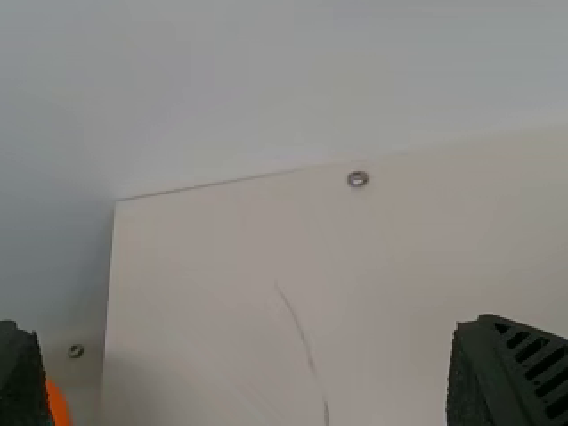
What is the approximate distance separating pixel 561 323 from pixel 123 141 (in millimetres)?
291

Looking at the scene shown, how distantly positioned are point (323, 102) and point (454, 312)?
0.156 metres

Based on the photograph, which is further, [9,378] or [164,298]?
[164,298]

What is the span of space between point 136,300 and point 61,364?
0.210 m

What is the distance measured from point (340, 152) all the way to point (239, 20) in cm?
12.0

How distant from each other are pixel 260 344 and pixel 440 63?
0.205 meters

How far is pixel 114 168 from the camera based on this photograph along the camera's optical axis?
1.555 ft

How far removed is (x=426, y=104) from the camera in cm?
45.8

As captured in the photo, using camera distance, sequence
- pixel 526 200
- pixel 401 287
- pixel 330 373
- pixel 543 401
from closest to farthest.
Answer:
pixel 543 401, pixel 330 373, pixel 401 287, pixel 526 200

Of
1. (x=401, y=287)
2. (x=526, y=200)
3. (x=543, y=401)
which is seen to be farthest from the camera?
(x=526, y=200)

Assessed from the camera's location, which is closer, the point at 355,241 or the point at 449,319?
the point at 449,319

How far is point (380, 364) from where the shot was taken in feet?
1.252

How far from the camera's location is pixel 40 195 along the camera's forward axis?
485 mm

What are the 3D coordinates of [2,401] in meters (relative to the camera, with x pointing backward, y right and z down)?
(-0.100, -0.041, 0.028)

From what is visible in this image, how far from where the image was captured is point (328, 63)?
43.0 centimetres

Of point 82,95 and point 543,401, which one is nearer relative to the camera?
point 543,401

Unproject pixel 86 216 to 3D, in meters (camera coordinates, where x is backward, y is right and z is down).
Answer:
(-0.502, -0.142, 0.003)

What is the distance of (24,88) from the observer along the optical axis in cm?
42.5

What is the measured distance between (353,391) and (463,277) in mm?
99

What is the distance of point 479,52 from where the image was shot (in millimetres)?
433

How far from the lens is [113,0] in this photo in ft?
1.281

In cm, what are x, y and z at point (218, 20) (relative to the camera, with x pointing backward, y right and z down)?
(-40.4, -3.7, -10.8)

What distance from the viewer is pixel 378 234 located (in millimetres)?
442
